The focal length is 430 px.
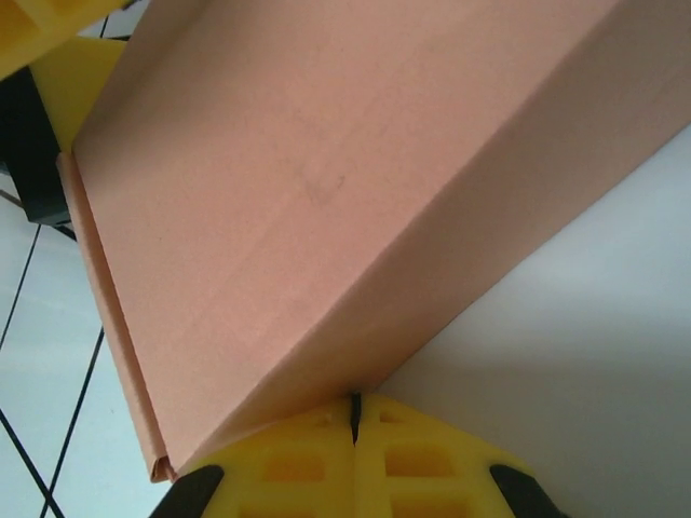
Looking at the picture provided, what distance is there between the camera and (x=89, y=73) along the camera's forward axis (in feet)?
0.437

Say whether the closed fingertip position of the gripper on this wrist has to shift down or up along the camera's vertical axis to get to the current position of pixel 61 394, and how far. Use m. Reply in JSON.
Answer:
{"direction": "down", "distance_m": 0.022}

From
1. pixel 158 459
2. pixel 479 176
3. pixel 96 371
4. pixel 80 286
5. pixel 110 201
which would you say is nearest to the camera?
pixel 479 176

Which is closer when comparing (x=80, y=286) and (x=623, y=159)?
(x=623, y=159)

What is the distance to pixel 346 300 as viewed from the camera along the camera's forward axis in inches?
2.38

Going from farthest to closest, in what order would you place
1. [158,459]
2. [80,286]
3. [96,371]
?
[80,286], [96,371], [158,459]

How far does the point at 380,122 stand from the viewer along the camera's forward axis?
0.060 metres

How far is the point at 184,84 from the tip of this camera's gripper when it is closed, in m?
0.083

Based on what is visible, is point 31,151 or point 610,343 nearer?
point 610,343

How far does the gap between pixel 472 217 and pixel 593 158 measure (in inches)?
0.89

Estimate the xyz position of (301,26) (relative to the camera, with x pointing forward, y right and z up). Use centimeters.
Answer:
(7.3, -0.7, 4.1)

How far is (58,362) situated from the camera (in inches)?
7.43

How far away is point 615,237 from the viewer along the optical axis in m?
0.075

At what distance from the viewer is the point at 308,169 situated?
6.7cm

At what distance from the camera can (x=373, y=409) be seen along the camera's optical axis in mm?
82

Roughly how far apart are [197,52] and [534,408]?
0.100m

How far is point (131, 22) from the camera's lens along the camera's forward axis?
0.687ft

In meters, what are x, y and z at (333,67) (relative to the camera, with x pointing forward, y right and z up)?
(0.067, -0.002, 0.031)

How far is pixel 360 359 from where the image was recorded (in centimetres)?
8.0

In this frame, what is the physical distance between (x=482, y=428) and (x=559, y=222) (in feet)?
0.137

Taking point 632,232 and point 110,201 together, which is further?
point 110,201

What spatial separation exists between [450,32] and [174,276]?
0.216ft

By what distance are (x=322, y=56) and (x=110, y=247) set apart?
0.234 feet

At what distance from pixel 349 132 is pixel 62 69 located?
120 mm

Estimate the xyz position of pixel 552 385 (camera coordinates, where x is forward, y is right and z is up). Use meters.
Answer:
(0.076, 0.037, -0.022)

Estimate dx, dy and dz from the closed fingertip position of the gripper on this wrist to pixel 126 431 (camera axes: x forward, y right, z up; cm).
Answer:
(5.6, -7.9, -2.5)

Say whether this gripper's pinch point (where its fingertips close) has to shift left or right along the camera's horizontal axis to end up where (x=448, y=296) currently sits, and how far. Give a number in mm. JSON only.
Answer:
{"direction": "right", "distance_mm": 17}
